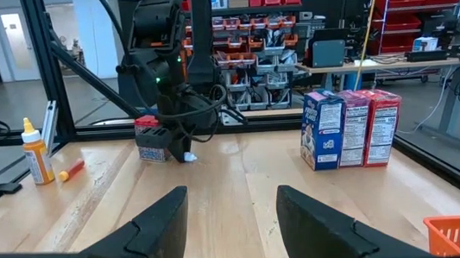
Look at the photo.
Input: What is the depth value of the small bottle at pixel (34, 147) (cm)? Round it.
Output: roughly 48 cm
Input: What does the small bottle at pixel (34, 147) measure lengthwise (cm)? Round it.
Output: roughly 12 cm
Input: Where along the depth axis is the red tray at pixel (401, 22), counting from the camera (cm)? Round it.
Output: roughly 419 cm
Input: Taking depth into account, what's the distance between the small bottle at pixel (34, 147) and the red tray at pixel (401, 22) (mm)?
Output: roughly 5331 mm
